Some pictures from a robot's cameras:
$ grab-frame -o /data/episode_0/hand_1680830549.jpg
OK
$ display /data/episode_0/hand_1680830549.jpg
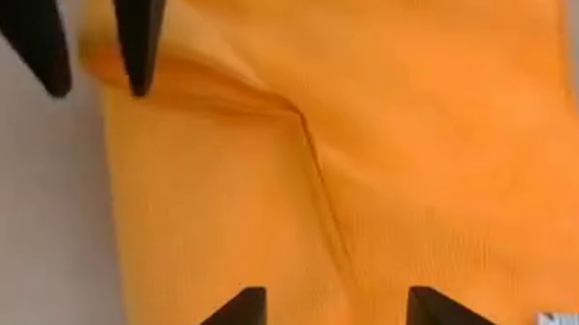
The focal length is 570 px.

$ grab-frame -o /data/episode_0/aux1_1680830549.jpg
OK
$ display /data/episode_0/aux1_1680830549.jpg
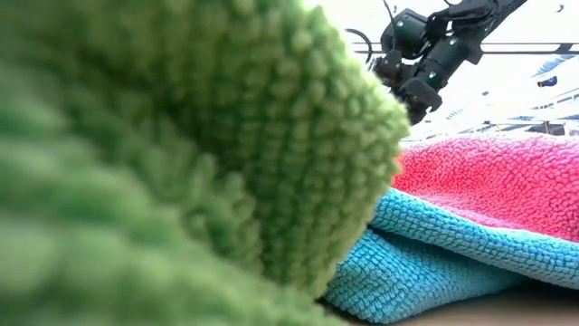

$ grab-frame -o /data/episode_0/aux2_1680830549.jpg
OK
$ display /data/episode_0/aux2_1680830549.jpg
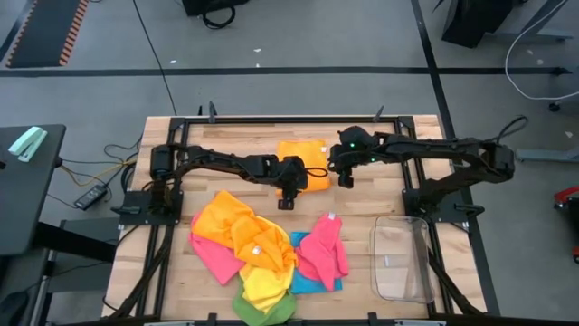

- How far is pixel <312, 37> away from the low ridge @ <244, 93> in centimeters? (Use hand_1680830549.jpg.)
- I get 5.3 cm.
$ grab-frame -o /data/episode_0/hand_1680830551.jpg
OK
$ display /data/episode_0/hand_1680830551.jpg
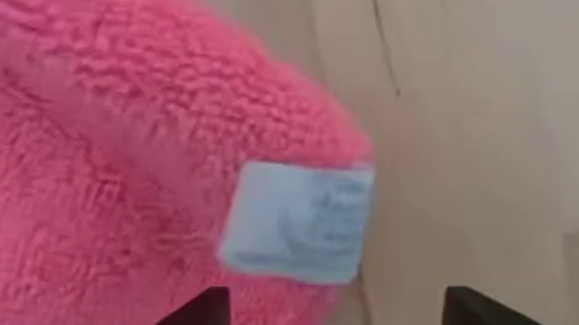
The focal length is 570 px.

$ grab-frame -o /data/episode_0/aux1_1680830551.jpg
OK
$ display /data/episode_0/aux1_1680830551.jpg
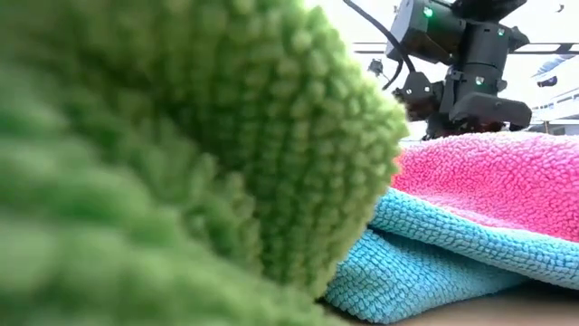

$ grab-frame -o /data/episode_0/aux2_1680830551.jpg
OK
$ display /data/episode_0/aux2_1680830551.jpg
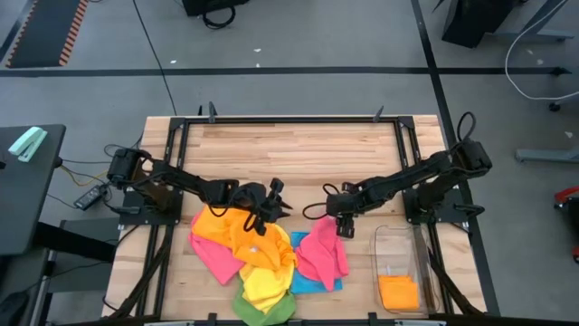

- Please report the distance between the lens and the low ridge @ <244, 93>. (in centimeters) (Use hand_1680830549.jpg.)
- About 23.7 cm from the camera.
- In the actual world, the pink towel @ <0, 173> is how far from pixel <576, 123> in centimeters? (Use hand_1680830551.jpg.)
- Approximately 12.2 cm.
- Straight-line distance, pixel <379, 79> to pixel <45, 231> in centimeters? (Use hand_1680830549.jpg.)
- approx 15.8 cm
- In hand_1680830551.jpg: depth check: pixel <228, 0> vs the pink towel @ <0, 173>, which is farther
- Probably pixel <228, 0>.
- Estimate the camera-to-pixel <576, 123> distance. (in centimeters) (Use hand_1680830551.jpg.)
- About 12.7 cm.
